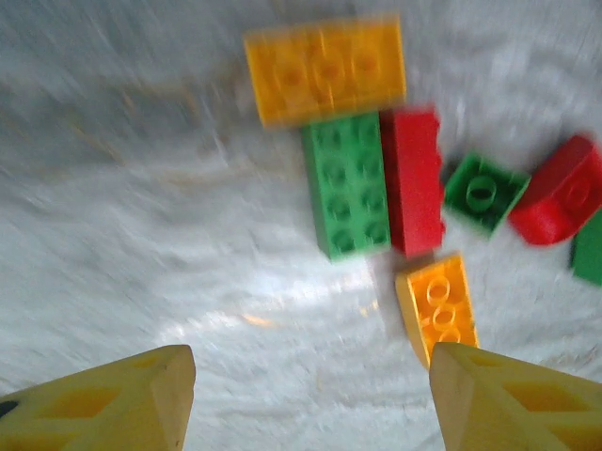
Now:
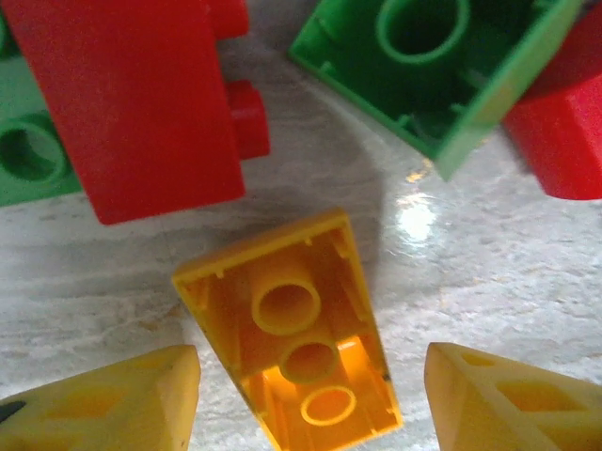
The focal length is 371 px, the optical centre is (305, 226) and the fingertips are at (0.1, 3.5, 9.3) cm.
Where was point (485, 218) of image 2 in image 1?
[503, 257]
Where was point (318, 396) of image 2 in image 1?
[445, 335]
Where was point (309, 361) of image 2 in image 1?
[443, 318]
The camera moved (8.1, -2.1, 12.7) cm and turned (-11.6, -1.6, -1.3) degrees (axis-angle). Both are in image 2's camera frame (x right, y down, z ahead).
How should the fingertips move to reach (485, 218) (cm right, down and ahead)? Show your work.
Match in image 1: (503, 257)
Lens distortion: small
Without the rotation = (503, 257) rotated by (11.6, 1.6, 1.3) degrees = (517, 186)
Disparity in x = 517 - 485 = 32 px
Pixels from centre = 517 - 305 = 212 px
Depth = (focal length * move right - pixels from centre * move ahead) / disparity = (371 * 8.1 - 212 * 12.7) / 32 = (3005.1 - 2692.4) / 32 = 312.7 / 32 = 9.8 cm
Right of the camera = (x - centre x) * depth / focal length = (485 - 305) * 9.8 / 371 = 4.8 cm
Down from the camera = (y - centre y) * depth / focal length = (218 - 226) * 9.8 / 371 = -0.2 cm
From the fingertips = (right, down, depth) - fingertips = (4.8, -0.2, 9.8) - (0.1, 3.5, 9.3) = (4.7, -3.7, 0.5) cm
Between the fingers? no
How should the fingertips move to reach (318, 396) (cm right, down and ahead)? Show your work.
Match in image 1: (445, 335)
Lens distortion: small
Without the rotation = (445, 335) rotated by (11.6, 1.6, 1.3) degrees = (450, 261)
Disparity in y = 261 - 396 = -135 px
Pixels from centre = 261 - 226 = 35 px
Depth = (focal length * move down - pixels from centre * move ahead) / disparity = (371 * (-2.1) - 35 * 12.7) / (-135) = (-779.1 - 444.5) / (-135) = -1223.6 / (-135) = 9.1 cm
Right of the camera = (x - centre x) * depth / focal length = (318 - 305) * 9.1 / 371 = 0.3 cm
Down from the camera = (y - centre y) * depth / focal length = (396 - 226) * 9.1 / 371 = 4.2 cm
From the fingertips = (right, down, depth) - fingertips = (0.3, 4.2, 9.1) - (0.1, 3.5, 9.3) = (0.2, 0.7, -0.2) cm
Between the fingers? yes
